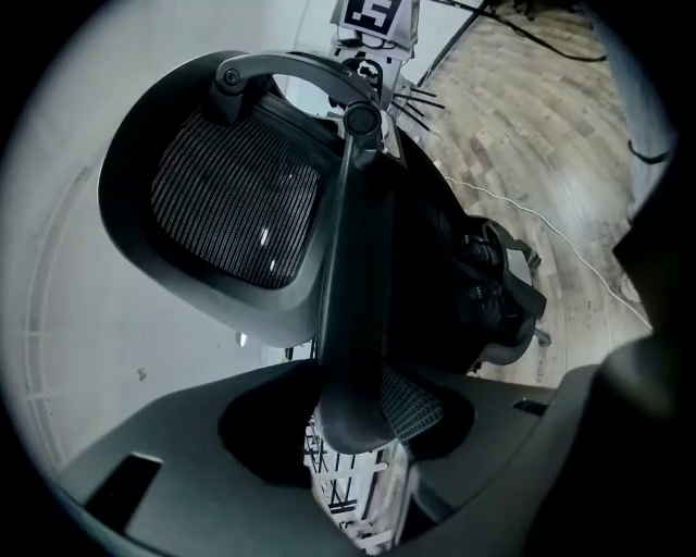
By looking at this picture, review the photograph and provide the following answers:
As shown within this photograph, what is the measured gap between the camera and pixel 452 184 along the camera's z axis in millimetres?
1098

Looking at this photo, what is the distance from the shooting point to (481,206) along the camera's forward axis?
854mm

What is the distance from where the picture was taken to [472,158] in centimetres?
90.8
